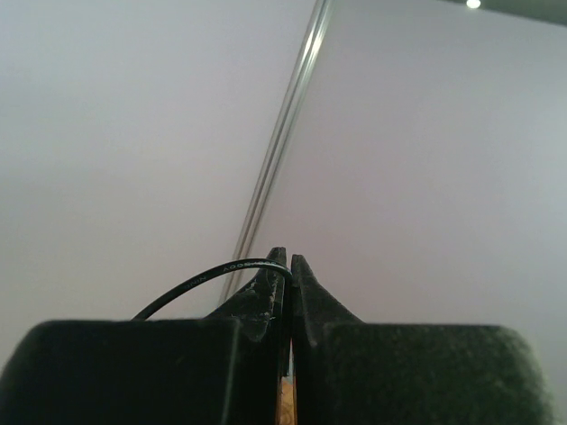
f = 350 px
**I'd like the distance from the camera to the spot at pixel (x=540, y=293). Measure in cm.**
Somewhere near 67.0 cm.

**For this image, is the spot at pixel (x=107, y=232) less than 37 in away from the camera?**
yes

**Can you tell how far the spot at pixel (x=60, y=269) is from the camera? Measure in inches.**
The depth is 23.2 in.

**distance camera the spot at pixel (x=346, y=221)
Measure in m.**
I'd say 0.851 m.

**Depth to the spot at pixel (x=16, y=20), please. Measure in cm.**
I'd estimate 40.0 cm.

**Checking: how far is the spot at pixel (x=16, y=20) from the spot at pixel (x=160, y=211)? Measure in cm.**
Straight line: 37.9 cm.

